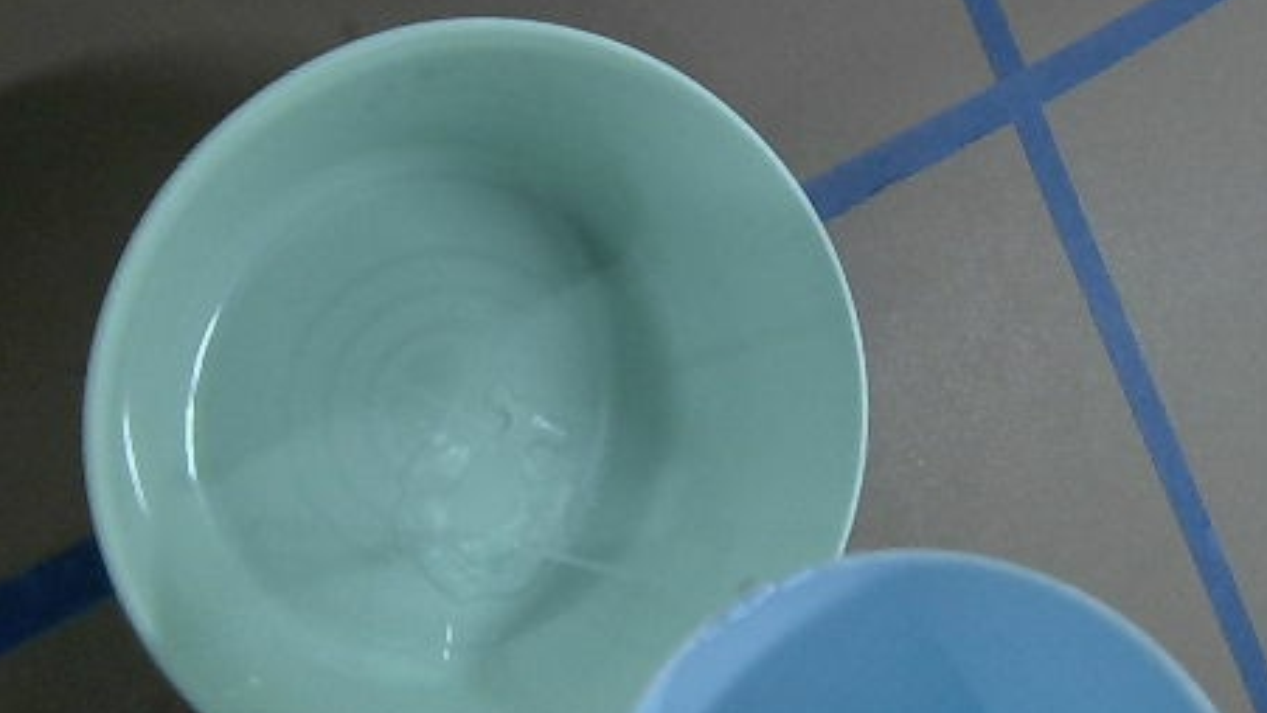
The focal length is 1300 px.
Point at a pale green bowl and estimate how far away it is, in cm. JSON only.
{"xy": [478, 357], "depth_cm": 23.6}
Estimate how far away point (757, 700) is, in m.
0.17
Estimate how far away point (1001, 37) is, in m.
0.31
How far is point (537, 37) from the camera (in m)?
0.20
